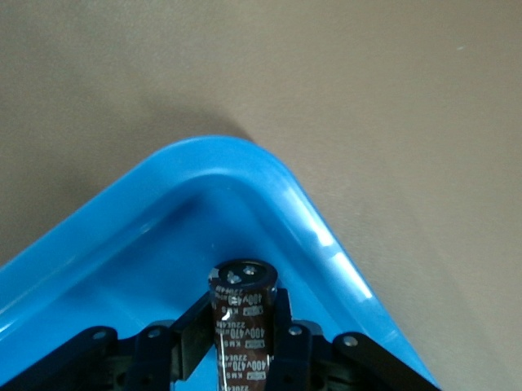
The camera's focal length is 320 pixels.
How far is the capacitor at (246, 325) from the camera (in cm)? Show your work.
Physical size ~ 2.4 cm
Endpoints: (214, 325), (272, 325)
Apparent size = 272 - 214 = 58 px
Distance from the camera = focal length * physical size / apparent size = 320 * 2.4 / 58 = 13.2 cm
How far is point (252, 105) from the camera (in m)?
0.14
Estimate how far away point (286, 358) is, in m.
0.10
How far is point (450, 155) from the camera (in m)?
0.16
